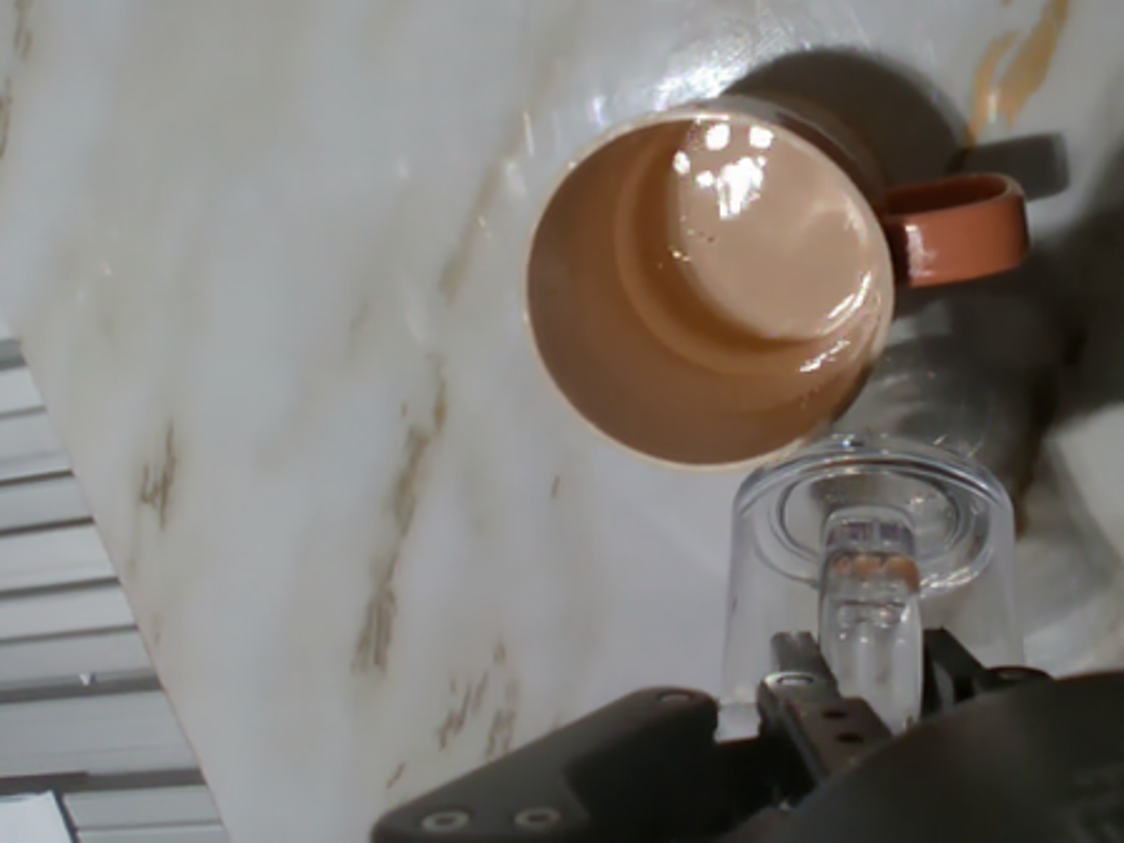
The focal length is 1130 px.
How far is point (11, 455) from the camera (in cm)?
43.5
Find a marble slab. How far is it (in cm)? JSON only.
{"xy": [262, 129], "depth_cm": 36.9}
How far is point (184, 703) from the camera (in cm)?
45.1
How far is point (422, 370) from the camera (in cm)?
38.4
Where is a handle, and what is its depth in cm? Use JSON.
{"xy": [952, 217], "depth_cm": 24.9}
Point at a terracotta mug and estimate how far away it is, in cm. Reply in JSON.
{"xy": [728, 242], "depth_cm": 33.9}
